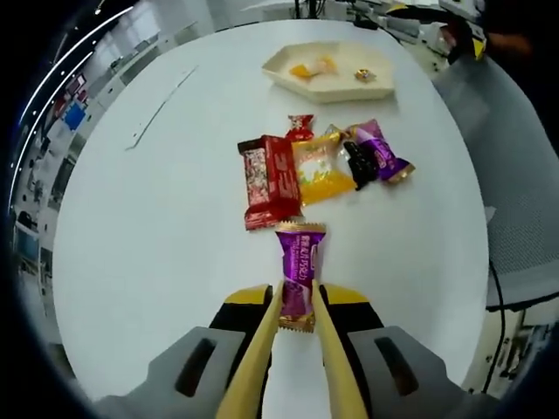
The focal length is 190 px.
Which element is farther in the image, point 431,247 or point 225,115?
point 225,115

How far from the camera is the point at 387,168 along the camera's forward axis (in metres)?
0.159

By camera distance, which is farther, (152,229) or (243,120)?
(243,120)

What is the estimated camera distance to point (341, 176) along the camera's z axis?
0.157m

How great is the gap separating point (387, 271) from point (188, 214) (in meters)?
0.208

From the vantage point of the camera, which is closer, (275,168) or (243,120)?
(275,168)

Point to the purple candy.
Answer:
(298, 275)

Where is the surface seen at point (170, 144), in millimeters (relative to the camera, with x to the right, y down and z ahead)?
(-186, -94, 222)

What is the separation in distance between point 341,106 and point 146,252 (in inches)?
12.25

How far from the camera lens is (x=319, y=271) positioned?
5.86 inches

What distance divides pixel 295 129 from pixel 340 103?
0.089 m

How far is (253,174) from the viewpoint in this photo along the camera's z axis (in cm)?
16.8

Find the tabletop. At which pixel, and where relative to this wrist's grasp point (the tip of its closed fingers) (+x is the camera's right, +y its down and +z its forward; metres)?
(157, 227), offset (-0.160, -0.026, 0.051)

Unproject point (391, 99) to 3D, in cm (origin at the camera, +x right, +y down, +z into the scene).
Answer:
(15.1, -16.5, 22.0)

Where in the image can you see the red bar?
[269, 179]

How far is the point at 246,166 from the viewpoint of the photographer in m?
0.176

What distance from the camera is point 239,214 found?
17.3cm

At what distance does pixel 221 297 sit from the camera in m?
0.146

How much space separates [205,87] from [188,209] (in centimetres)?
25.6

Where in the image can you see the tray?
[336, 85]

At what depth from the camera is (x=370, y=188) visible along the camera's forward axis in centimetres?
17.2
